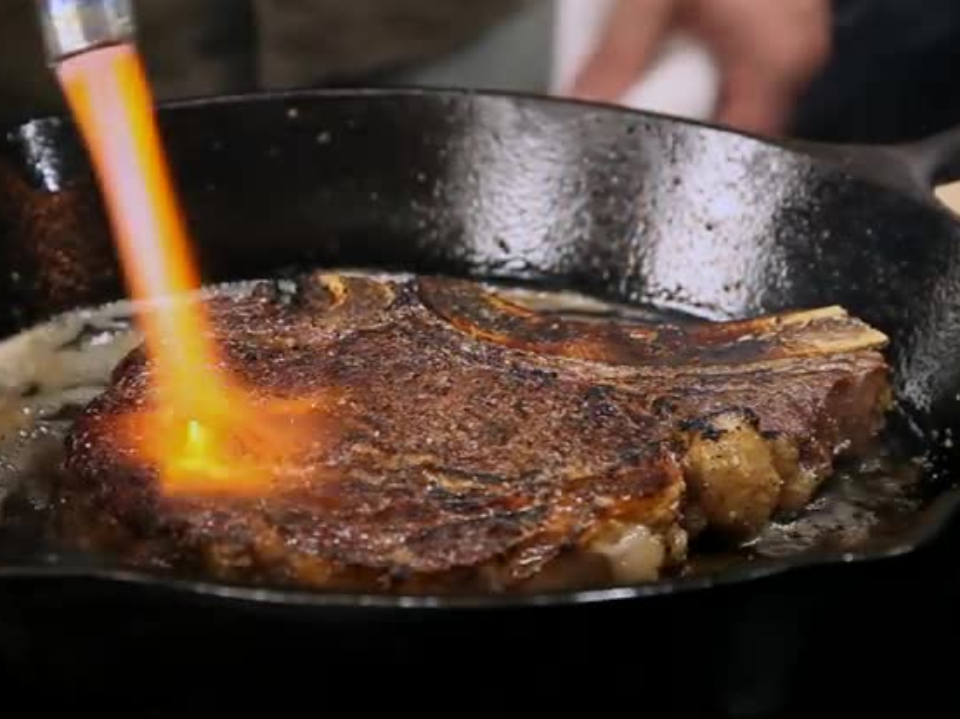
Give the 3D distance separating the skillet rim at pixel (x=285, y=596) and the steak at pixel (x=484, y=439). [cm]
12.3 cm
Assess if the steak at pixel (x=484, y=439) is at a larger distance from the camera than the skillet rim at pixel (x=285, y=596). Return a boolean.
True
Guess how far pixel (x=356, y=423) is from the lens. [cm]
61.8 cm
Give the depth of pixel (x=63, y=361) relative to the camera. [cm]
72.2 cm
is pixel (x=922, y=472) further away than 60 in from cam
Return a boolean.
False
